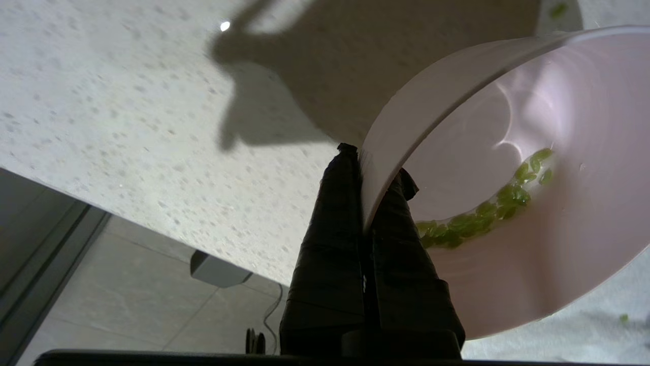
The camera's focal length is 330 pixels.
Prompt: What distance is the bowl at <533, 192> from the camera at?
Response: Approximately 16.4 centimetres.

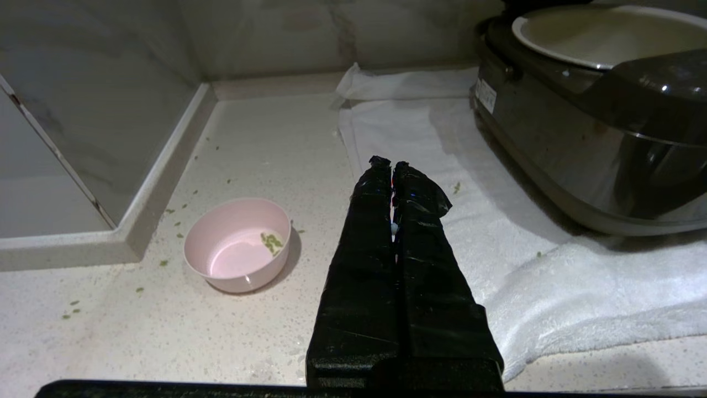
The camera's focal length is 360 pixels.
Prompt: What distance is point <677, 156> from the camera at?
Response: Approximately 29.5 centimetres.

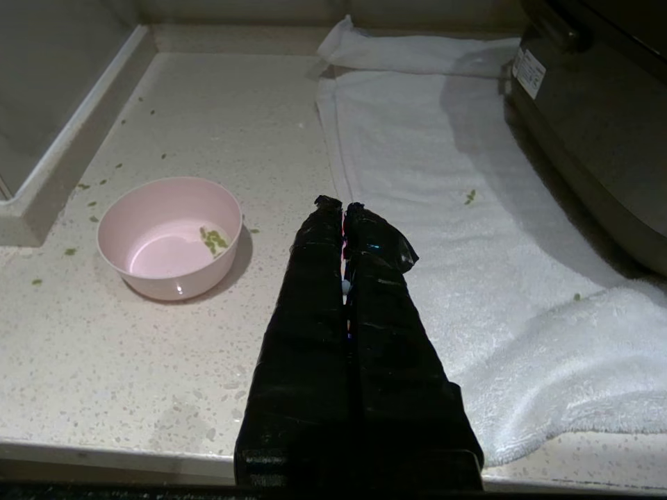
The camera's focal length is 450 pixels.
Prompt: What distance is the bowl at <170, 237> from the camera at?
Response: Approximately 40.8 centimetres.

